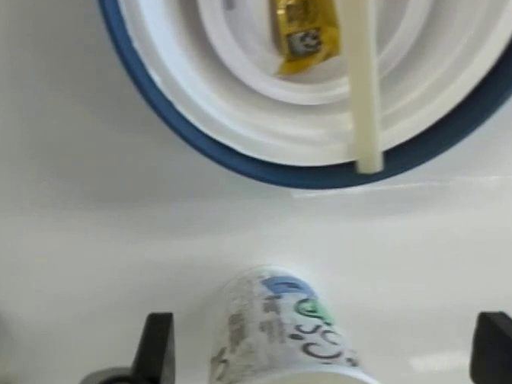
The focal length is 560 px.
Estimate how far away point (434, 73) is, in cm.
22.8
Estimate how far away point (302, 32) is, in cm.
23.0
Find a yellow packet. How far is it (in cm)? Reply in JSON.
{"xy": [307, 24], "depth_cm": 22.9}
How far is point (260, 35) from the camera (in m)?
0.236
